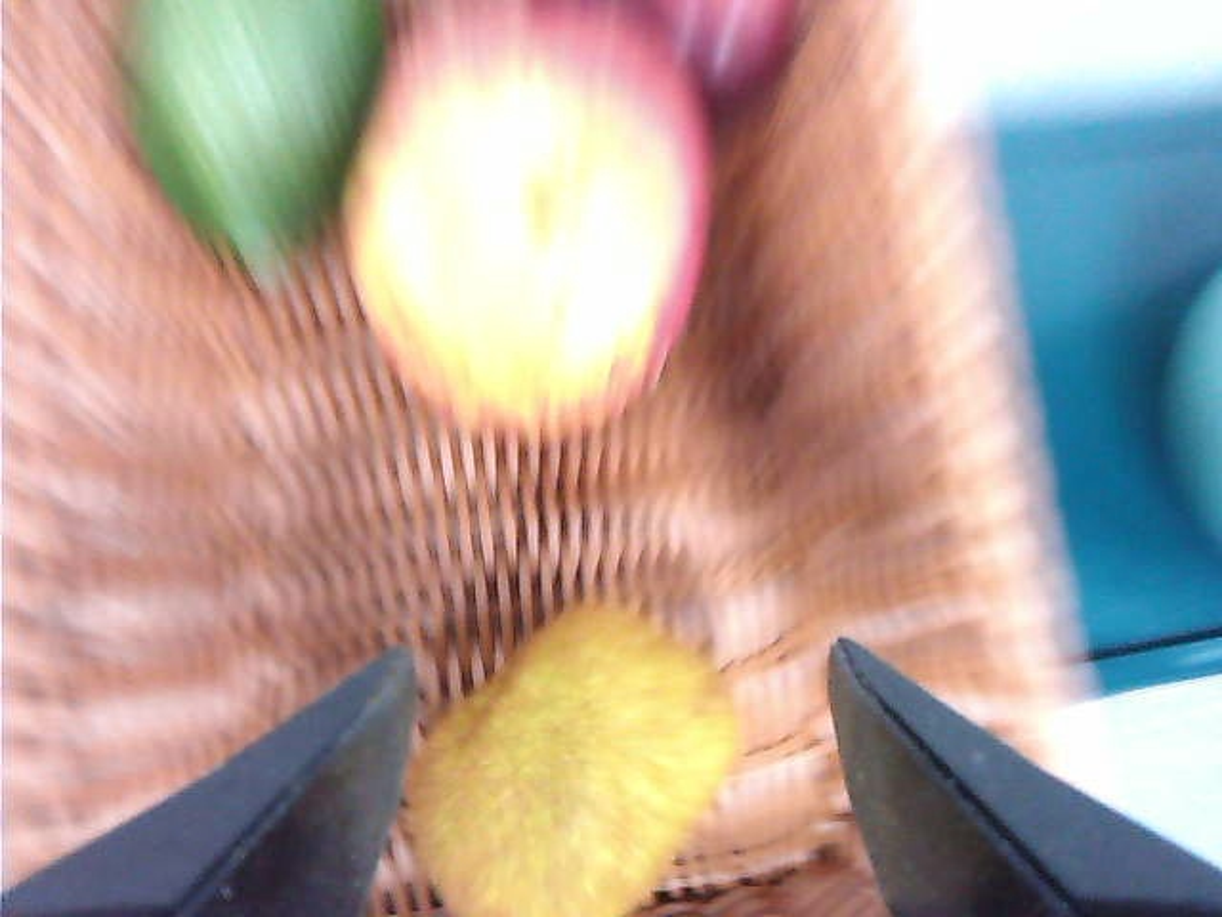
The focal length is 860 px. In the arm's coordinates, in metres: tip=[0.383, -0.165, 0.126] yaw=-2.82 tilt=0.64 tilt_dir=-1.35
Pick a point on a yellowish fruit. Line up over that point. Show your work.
Yellowish fruit: pixel (575, 767)
Spot straight below the gripper: (613, 678)
Offset right in the image ≈ -0.007 m
Offset up in the image ≈ -0.015 m
Image right, in the arm's axes = (cos(yaw), sin(yaw)) = (cos(-2.82), sin(-2.82)) = (-0.949, -0.316)
Image up, in the arm's axes = (-sin(yaw), cos(yaw)) = (0.316, -0.949)
Move = offset right * image right + offset up * image up = -0.007 * (-0.949, -0.316) + (-0.015) * (0.316, -0.949) = (0.002, 0.016) m
Goal = tip + move = (0.383, -0.165) + (0.002, 0.016) = (0.385, -0.149) m
Distance to move = sqrt(0.002^2 + 0.016^2) = 0.016 m
Lined up before moving (within 0.02 m)? 0.016 < 0.02, so yes
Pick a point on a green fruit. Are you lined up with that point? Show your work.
Green fruit: pixel (251, 106)
Spot straight below the gripper: (613, 678)
Offset right in the image ≈ -0.075 m
Offset up in the image ≈ 0.114 m
Image right, in the arm's axes = (cos(yaw), sin(yaw)) = (cos(-2.82), sin(-2.82)) = (-0.949, -0.316)
Image up, in the arm's axes = (-sin(yaw), cos(yaw)) = (0.316, -0.949)
Move = offset right * image right + offset up * image up = -0.075 * (-0.949, -0.316) + 0.114 * (0.316, -0.949) = (0.107, -0.084) m
Goal = tip + move = (0.383, -0.165) + (0.107, -0.084) = (0.490, -0.249) m
Distance to move = sqrt(0.107^2 + (-0.084)^2) = 0.136 m
Lined up (within 0.02 m)? 0.136 >= 0.02, so no
